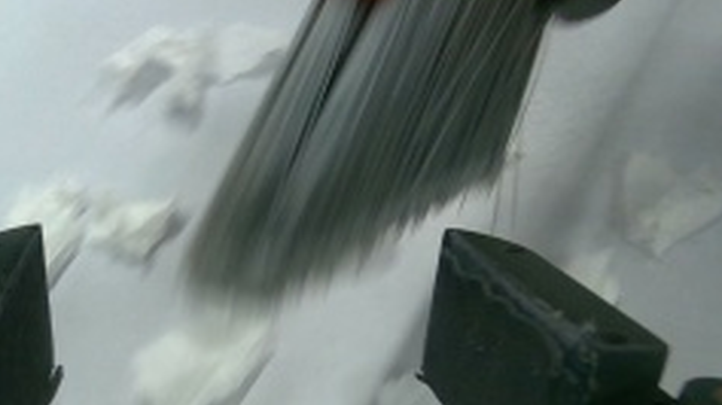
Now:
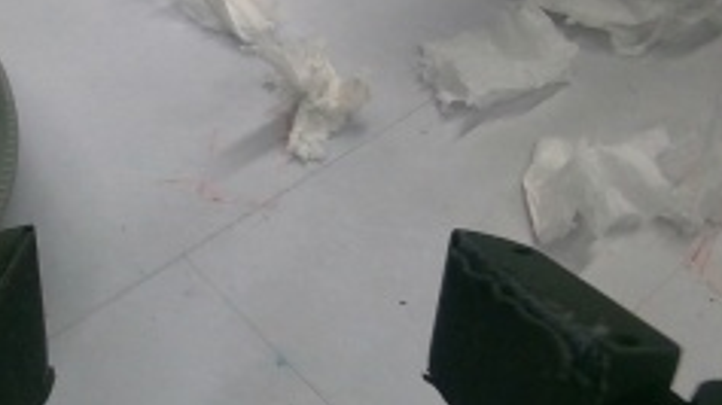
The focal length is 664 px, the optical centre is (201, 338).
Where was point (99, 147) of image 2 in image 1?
out of view
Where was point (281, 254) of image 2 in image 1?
out of view
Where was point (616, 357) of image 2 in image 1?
on the gripper
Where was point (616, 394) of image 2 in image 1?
on the gripper
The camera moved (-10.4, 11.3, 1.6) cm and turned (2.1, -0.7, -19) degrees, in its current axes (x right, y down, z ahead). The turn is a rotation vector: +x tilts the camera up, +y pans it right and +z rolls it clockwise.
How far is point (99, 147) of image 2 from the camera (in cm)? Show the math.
Match in image 1: out of view, so can't triangulate
Estimated depth ≈ 21.0 cm
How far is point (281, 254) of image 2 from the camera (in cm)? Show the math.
Match in image 1: out of view, so can't triangulate
Estimated depth ≈ 19.0 cm
